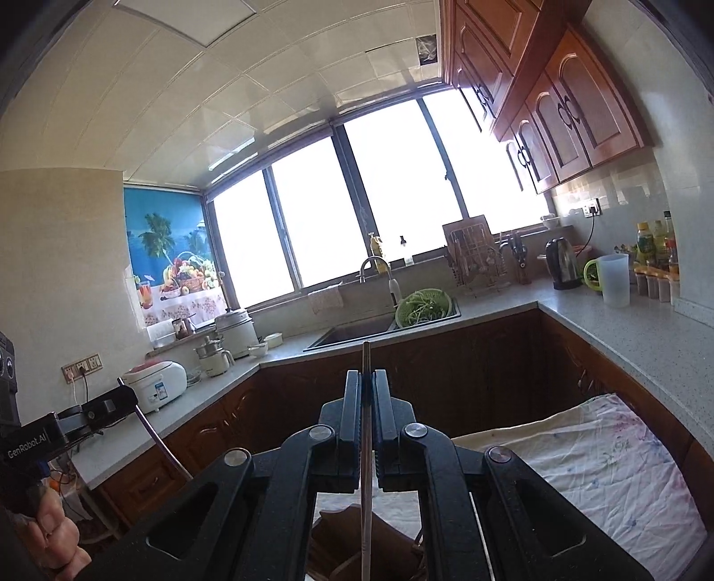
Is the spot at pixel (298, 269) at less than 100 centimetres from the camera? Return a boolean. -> false
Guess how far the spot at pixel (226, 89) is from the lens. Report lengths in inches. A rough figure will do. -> 40
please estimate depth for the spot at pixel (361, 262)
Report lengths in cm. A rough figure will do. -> 199
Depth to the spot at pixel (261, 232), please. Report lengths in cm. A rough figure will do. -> 214
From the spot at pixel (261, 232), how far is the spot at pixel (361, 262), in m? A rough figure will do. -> 0.91
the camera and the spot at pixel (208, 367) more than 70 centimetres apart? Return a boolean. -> true
